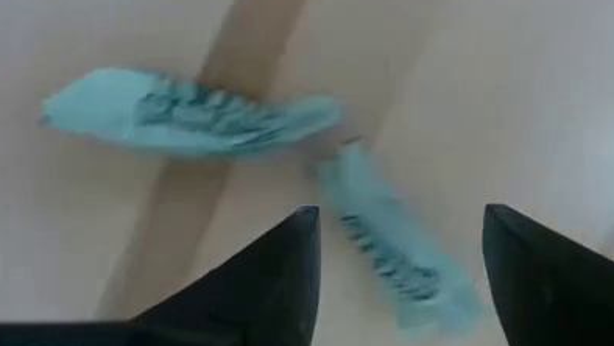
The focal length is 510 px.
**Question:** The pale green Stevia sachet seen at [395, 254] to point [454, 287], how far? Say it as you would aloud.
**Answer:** Two centimetres

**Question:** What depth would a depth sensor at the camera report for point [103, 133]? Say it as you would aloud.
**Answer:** Eleven centimetres

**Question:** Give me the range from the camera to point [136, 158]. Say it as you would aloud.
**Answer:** Twelve centimetres

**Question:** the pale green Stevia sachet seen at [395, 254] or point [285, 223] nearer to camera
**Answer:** Point [285, 223]

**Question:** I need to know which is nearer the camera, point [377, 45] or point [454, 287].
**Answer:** Point [377, 45]

